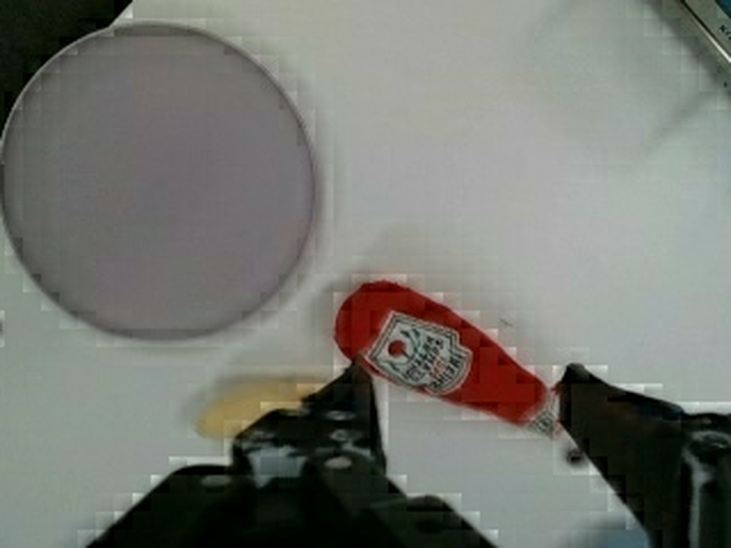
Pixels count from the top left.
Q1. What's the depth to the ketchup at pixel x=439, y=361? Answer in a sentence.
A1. It's roughly 53.3 cm from the lens.

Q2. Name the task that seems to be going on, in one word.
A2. Grasping

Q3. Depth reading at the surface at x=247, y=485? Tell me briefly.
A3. Looks like 10.7 cm.

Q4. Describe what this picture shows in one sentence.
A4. A black robotic gripper reaches around a red toy ketchup bottle on a white surface, with a round grey plate-like disc and a yellow object nearby.

